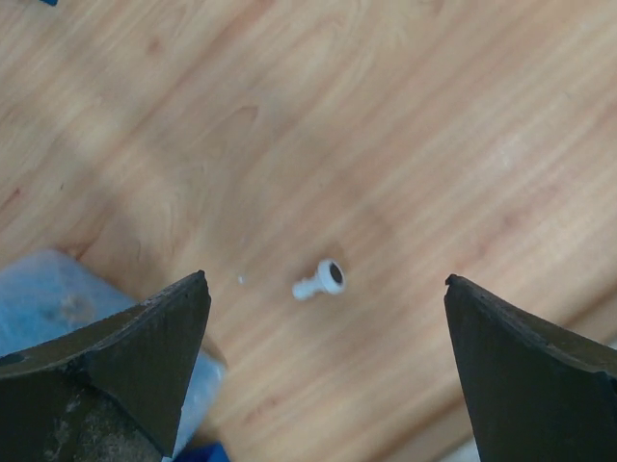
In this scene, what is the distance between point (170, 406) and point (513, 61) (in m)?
0.177

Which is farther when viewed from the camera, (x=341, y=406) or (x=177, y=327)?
(x=341, y=406)

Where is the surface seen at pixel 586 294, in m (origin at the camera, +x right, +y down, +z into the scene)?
(0.123, 0.028, 0.177)

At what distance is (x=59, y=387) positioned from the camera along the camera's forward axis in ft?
0.225

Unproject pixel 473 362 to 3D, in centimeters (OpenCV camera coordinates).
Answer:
(4.8, 3.8, 11.9)

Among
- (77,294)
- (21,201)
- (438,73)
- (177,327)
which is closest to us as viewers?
(177,327)

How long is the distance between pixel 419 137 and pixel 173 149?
0.369 ft

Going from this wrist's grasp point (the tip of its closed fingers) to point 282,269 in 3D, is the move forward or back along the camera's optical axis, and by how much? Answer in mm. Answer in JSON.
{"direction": "forward", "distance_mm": 50}

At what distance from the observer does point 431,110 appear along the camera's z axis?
17.5 centimetres

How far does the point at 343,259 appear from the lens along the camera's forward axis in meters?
0.193

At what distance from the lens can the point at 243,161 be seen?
0.632 feet

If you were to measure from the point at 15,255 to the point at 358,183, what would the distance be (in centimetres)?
18.1

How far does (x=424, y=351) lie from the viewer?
195 millimetres

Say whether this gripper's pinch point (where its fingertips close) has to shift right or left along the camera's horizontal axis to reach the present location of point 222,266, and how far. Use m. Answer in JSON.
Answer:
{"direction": "left", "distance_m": 0.048}

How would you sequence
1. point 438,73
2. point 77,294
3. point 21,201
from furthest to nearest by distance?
point 21,201, point 77,294, point 438,73

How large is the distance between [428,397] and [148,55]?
0.677 feet

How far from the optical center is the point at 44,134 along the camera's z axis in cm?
20.7

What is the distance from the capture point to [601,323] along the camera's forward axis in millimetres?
169

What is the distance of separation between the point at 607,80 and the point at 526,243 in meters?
0.073

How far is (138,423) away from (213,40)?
155mm

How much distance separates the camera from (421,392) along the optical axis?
19.9 cm

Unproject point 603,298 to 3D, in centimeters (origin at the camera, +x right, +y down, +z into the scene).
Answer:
(13.0, 3.0, 17.6)

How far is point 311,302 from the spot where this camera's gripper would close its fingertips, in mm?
53

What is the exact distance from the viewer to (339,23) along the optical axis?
17.5 cm

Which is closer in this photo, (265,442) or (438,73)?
(438,73)

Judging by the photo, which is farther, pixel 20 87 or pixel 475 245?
pixel 20 87

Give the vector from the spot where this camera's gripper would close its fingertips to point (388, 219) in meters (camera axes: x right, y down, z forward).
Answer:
(0.030, -0.024, 0.037)
